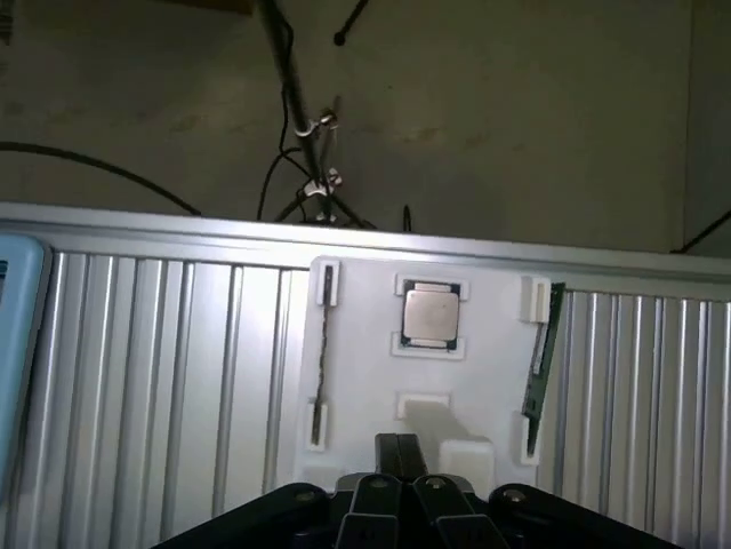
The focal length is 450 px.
The distance from the ribbed aluminium tabletop at (147,376) to the white clip at (536,297) is 32 centimetres.
Point (213,61) sits deeper in the scene than the square silver processor chip at (433,313), by 91 centimetres.
As the crow flies, the thin dark strip at (323,344) to the square silver processor chip at (433,313) is 9 centimetres.
Seen from the camera, the ram at (540,356) lies at a depth of 35 centimetres.
The ribbed aluminium tabletop at (147,376) has a depth from the camera of 36 centimetres.
